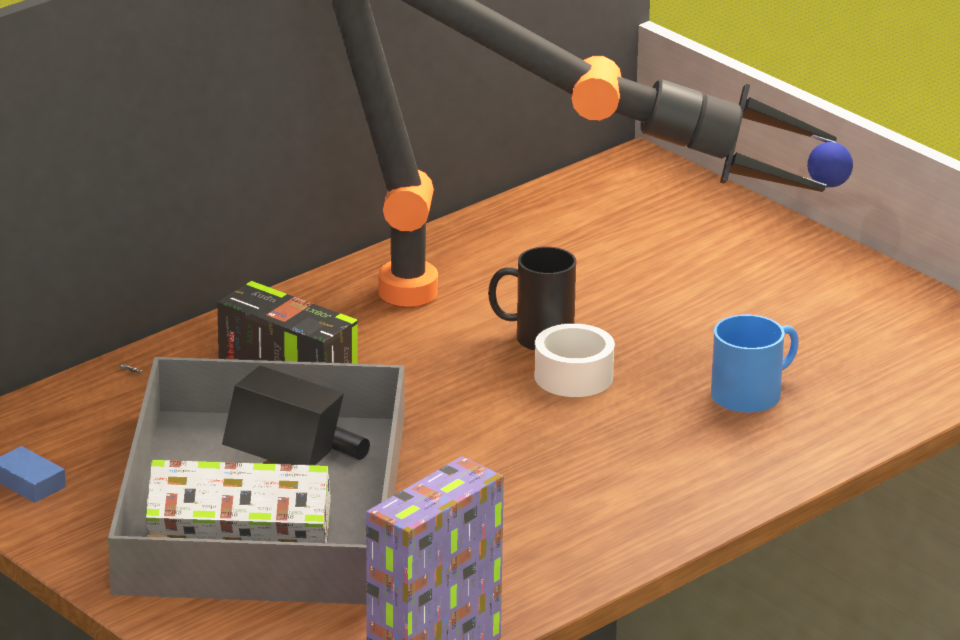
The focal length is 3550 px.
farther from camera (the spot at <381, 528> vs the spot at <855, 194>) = spot at <855, 194>
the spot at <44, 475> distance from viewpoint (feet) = 13.5
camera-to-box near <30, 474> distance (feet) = 13.5
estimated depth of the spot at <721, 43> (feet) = 24.4
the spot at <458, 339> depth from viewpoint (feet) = 14.6
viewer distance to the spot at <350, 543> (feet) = 13.2
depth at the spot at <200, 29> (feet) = 14.2
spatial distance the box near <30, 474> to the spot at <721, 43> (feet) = 11.7
